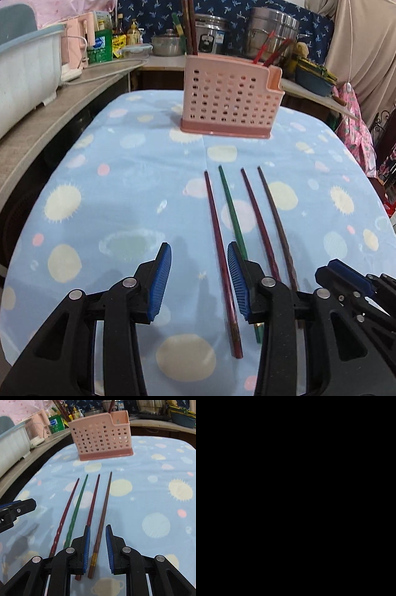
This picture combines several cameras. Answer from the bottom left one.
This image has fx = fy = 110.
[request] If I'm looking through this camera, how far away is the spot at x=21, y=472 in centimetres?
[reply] 35.6
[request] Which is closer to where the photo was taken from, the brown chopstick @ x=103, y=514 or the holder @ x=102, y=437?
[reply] brown chopstick
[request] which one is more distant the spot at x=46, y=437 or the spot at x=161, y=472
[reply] spot at x=46, y=437
